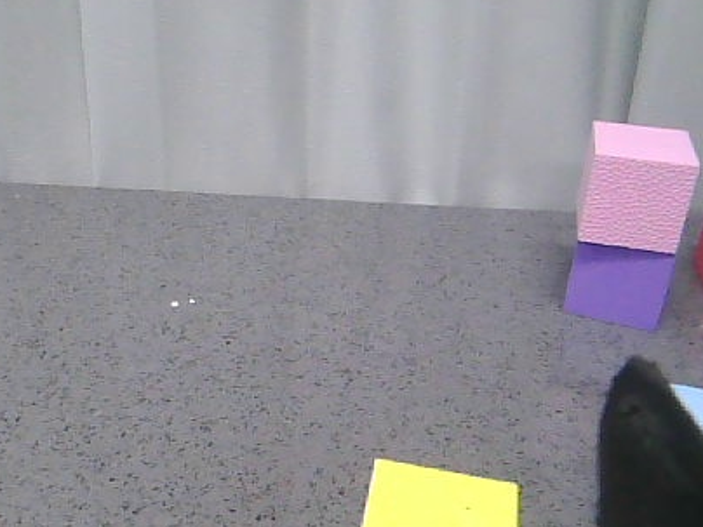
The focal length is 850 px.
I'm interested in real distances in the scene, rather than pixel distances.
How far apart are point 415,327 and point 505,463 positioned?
13.3 cm

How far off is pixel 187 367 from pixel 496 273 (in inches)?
9.79

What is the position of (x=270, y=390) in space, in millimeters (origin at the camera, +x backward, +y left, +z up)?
(-499, 48, -75)

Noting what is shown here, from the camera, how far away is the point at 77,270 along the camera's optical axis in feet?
1.993

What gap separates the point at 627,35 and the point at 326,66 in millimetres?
234

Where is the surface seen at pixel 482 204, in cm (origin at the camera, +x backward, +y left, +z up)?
(-74.0, -11.3, 5.1)

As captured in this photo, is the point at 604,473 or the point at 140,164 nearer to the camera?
the point at 604,473

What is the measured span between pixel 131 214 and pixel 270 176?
4.83 inches

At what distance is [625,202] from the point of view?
1.764 ft

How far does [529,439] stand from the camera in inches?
18.67

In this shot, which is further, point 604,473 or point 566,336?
point 566,336

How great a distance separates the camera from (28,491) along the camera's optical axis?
1.368ft

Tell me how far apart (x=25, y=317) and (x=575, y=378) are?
0.353 meters

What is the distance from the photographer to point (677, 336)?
22.62 inches

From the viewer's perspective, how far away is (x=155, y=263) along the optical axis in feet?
2.046

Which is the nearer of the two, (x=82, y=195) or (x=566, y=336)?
(x=566, y=336)

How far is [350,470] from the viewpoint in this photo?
443mm

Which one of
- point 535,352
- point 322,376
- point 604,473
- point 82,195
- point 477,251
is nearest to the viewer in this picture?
point 604,473

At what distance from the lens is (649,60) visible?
667 millimetres

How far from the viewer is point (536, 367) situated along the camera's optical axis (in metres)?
0.534

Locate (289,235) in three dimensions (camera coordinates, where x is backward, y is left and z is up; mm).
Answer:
(-674, 49, 22)

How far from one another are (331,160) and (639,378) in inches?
25.16

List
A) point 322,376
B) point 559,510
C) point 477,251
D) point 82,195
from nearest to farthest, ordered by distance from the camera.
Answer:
1. point 559,510
2. point 322,376
3. point 477,251
4. point 82,195
